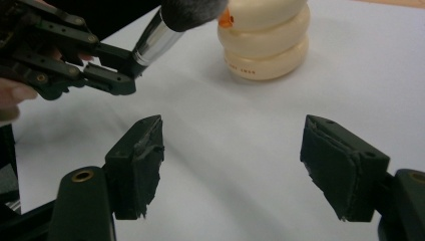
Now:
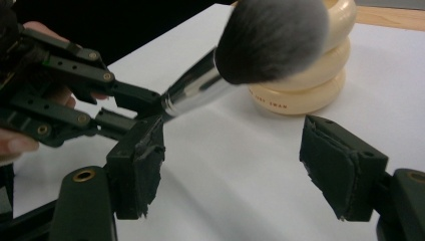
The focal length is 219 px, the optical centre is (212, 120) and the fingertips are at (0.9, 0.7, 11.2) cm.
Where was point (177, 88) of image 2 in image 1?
[142, 41]
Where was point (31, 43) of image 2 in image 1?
[25, 8]
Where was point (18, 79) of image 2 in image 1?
[17, 38]
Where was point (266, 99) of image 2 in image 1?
[237, 67]
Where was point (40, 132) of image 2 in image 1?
[39, 79]
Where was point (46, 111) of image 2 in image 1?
[43, 64]
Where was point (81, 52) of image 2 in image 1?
[68, 18]
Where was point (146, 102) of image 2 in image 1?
[122, 59]
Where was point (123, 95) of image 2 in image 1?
[105, 53]
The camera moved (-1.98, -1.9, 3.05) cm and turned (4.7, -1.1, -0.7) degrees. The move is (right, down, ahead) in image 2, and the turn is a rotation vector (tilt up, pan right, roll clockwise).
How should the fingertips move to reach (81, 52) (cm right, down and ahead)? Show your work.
Match in image 1: (68, 18)
Lens distortion: small, but there's too little parallax to triangulate reliably
Estimated depth ≈ 16.2 cm
Right of the camera = (x − centre x) × depth / focal length = (81 − 212) × 16.2 / 219 = -9.7 cm
Down from the camera = (y − centre y) × depth / focal length = (52 − 120) × 16.2 / 219 = -5.0 cm
Offset = (right, down, depth) − fingertips = (-9.7, -5.0, 16.2) − (0.9, 0.7, 11.2) = (-10.6, -5.7, 5.0) cm
Between the fingers? no
